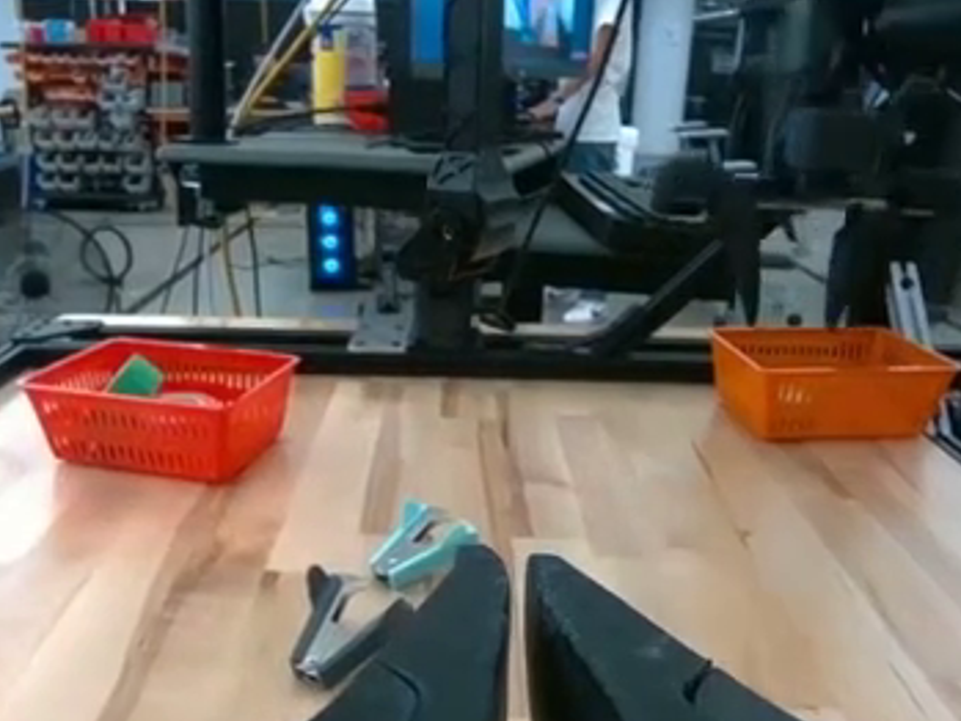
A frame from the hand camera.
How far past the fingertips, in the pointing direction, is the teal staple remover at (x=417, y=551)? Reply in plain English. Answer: The axial distance from the jaws to the teal staple remover at (x=417, y=551) is 32.4 cm.
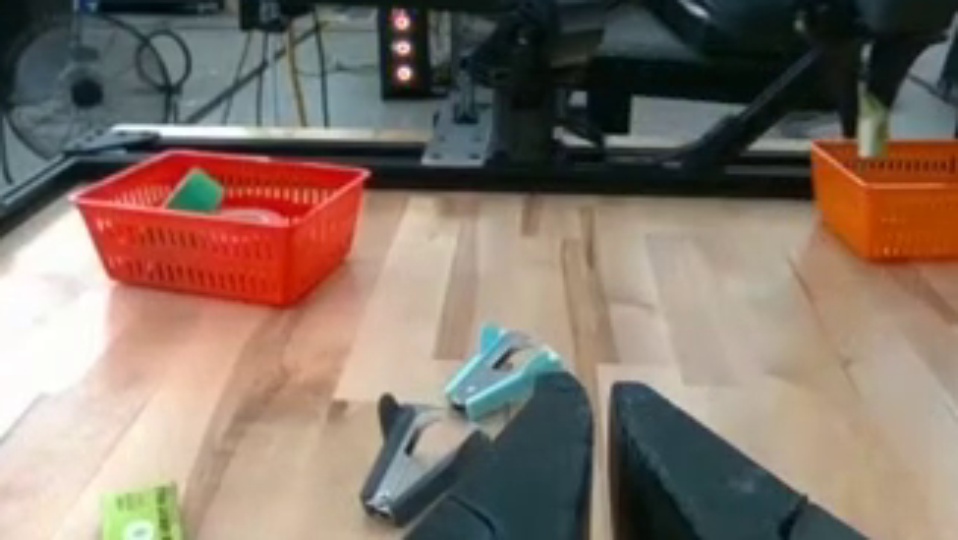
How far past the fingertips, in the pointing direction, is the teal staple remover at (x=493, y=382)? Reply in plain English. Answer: The axial distance from the jaws to the teal staple remover at (x=493, y=382) is 32.1 cm.
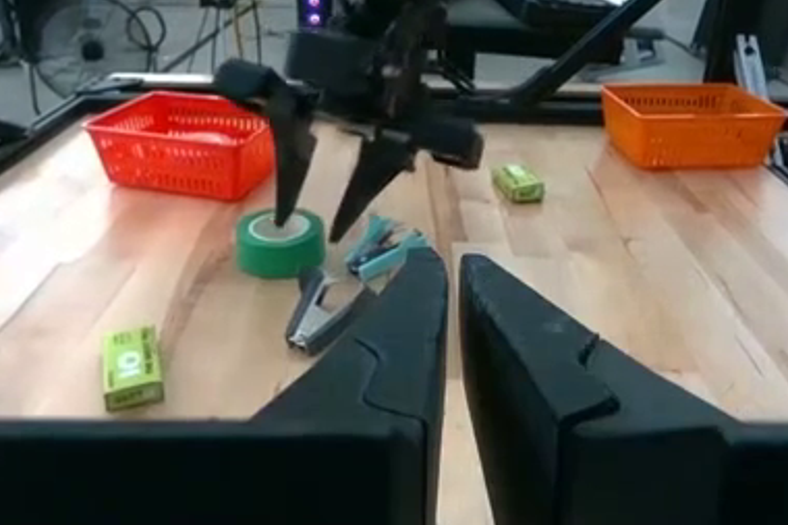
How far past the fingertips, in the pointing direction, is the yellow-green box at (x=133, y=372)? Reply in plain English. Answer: The axial distance from the jaws to the yellow-green box at (x=133, y=372) is 18.2 cm.
